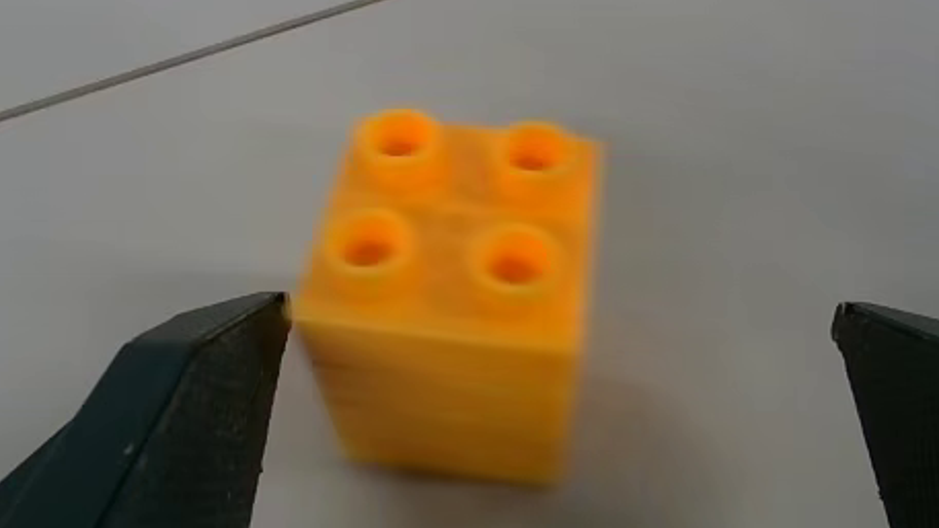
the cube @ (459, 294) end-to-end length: 4.7 cm
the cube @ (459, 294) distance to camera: 9.3 cm
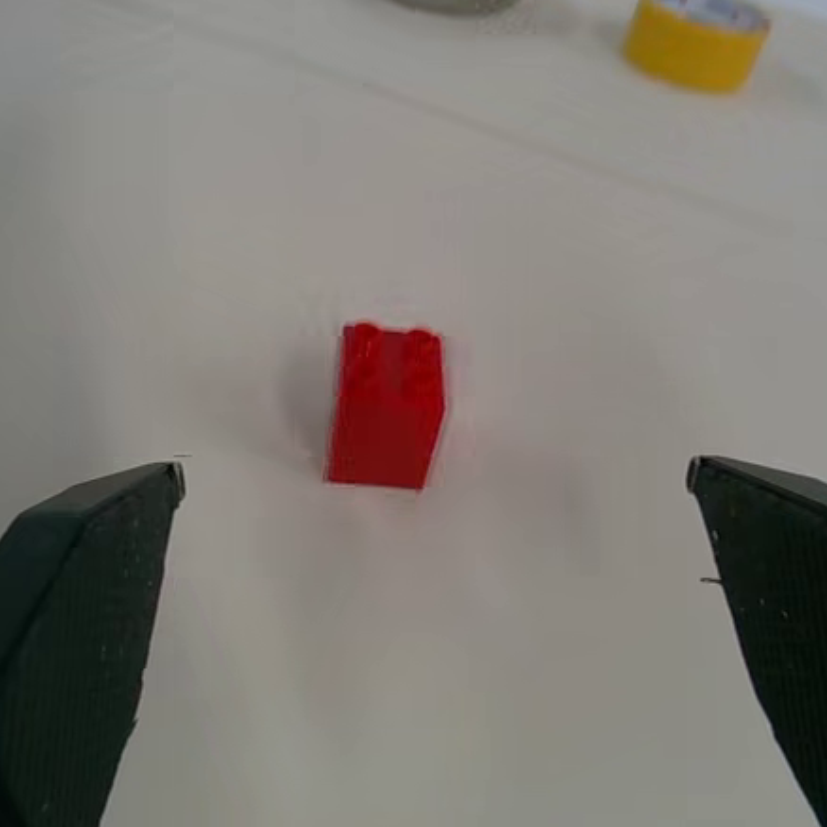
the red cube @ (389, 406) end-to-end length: 4.6 cm
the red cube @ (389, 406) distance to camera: 19.9 cm
